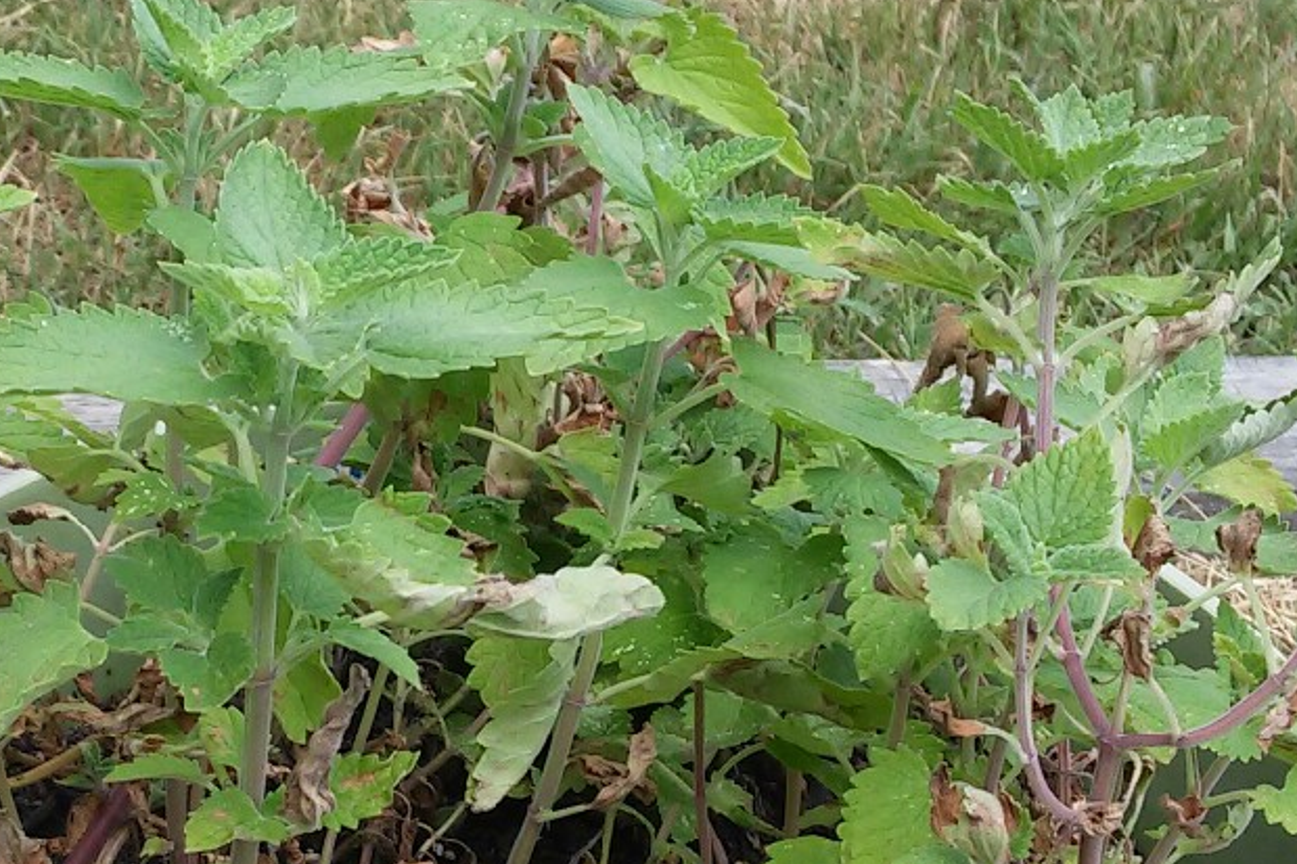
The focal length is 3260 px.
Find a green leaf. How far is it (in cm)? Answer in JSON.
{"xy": [78, 356], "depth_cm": 57.9}
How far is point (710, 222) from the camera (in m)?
0.640
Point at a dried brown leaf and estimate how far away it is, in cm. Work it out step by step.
Pixel: (323, 756)
Edge pixels: (293, 825), (360, 666)
Span in the image = √((360 - 293)² + (825 - 666)²) = 173 px
True span ≈ 3.4 cm
Depth = focal length × true span / span in the image = 3260 × 3.4 / 173 = 64.1 cm
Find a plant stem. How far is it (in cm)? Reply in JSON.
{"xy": [254, 791], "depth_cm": 63.3}
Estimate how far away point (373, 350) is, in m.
0.575
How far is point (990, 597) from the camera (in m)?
0.608
